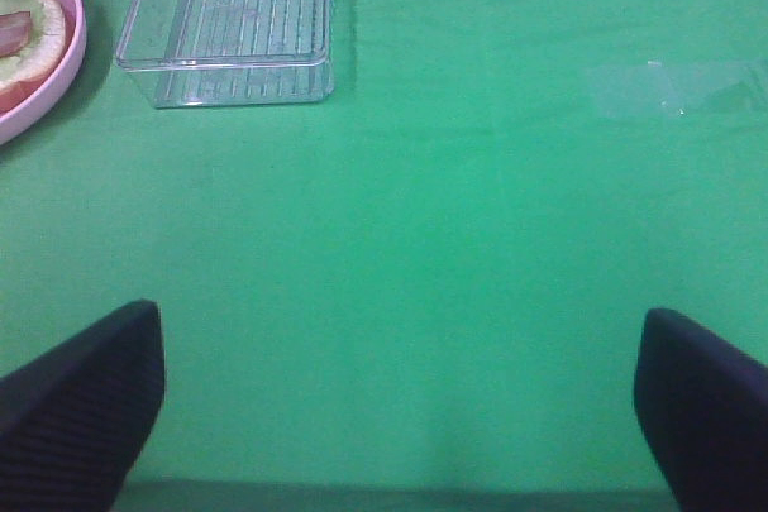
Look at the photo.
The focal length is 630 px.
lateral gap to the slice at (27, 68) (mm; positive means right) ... -244
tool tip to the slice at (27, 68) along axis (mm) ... 327
